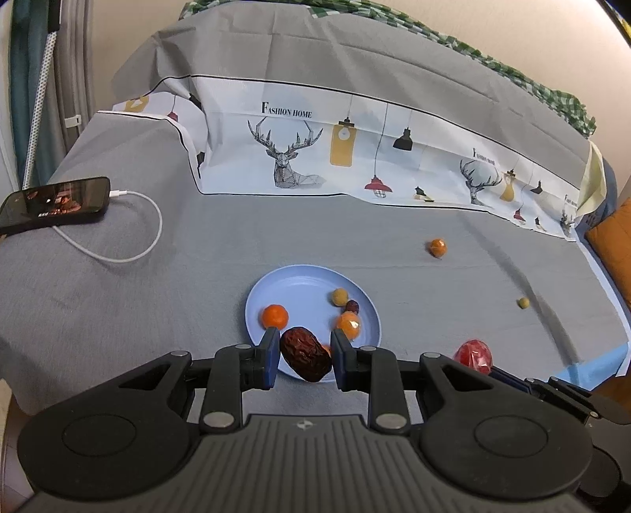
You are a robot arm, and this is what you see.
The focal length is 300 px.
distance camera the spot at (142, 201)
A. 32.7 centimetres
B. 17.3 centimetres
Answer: A
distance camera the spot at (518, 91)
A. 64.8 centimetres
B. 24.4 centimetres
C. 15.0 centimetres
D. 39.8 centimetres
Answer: A
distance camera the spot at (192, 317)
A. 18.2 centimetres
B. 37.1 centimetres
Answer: B
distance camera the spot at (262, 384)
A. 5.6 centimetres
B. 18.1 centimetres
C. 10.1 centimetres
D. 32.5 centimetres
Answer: C
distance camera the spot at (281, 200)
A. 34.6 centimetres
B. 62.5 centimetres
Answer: B
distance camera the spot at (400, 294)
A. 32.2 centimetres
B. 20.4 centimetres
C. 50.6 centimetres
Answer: C
